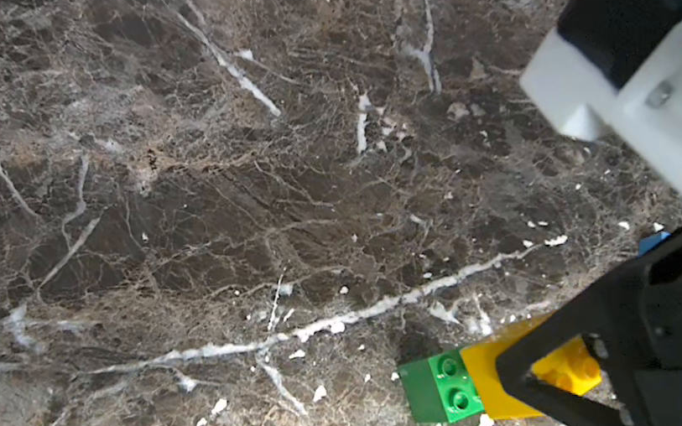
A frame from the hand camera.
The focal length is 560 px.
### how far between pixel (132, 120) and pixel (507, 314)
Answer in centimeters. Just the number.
24.6

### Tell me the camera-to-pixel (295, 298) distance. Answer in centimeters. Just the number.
31.1

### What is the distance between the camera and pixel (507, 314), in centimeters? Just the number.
35.1

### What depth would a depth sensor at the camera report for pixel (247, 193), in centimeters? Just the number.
32.3

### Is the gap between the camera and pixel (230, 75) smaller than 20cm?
No

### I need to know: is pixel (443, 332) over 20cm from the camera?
Yes

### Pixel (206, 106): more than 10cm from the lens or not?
Yes

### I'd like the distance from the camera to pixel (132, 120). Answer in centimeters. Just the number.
31.4

